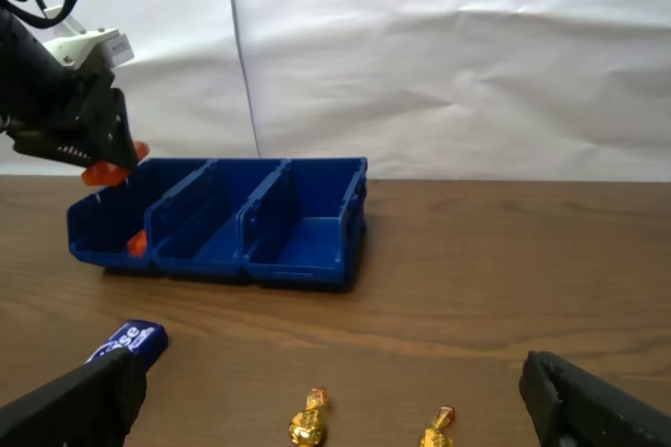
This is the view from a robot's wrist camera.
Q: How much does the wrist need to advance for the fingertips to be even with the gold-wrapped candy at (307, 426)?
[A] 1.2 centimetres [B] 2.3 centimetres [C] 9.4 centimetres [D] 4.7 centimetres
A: C
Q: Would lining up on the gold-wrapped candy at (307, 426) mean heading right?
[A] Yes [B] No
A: B
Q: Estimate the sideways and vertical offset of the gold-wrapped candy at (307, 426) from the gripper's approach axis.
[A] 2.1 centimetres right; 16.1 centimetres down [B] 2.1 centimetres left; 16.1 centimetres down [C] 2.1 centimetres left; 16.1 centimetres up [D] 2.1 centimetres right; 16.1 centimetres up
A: B
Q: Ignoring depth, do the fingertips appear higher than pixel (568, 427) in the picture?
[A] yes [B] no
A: A
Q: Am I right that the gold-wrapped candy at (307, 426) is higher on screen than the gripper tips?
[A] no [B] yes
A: A
